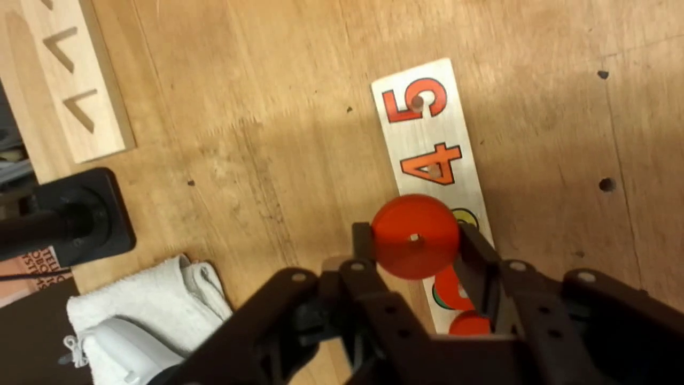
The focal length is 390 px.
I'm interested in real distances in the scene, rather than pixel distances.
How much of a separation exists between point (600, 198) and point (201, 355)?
267 millimetres

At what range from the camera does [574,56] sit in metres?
0.248

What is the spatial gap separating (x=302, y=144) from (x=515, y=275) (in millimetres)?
204

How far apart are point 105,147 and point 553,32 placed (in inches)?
13.35

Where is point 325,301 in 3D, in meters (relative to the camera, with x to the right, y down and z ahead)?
(-0.006, 0.032, 0.116)

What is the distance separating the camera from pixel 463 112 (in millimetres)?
268

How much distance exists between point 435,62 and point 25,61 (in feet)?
1.113

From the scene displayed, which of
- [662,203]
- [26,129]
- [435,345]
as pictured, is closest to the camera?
[435,345]

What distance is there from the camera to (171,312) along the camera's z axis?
32.8 cm

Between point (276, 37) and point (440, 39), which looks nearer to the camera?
point (440, 39)

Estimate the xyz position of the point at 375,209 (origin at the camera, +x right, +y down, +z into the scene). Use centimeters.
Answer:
(2.3, 1.1, 29.3)

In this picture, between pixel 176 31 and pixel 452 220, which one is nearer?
pixel 452 220

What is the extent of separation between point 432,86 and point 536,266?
14.5cm

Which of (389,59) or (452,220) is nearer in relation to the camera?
(452,220)

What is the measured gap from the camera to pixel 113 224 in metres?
0.336

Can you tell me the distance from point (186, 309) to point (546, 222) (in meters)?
0.285

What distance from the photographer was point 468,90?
265 mm

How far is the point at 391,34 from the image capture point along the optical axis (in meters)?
0.269

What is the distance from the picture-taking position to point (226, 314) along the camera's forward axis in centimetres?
32.6

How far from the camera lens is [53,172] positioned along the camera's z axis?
0.348 metres

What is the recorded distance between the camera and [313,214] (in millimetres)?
304

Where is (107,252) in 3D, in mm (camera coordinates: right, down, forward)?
(-206, 50, 341)

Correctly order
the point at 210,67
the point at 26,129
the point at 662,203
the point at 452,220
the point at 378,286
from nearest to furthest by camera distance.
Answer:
the point at 378,286 < the point at 452,220 < the point at 662,203 < the point at 210,67 < the point at 26,129
